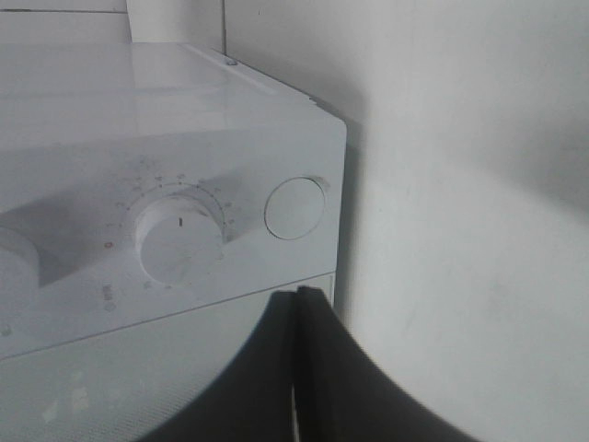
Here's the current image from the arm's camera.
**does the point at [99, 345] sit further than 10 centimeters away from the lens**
Yes.

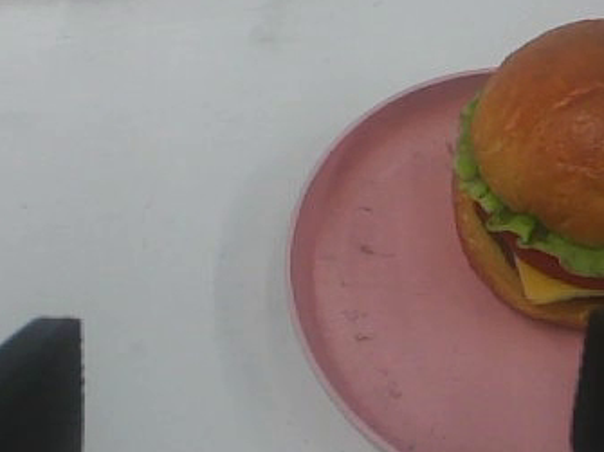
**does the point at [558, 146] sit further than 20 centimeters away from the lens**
Yes.

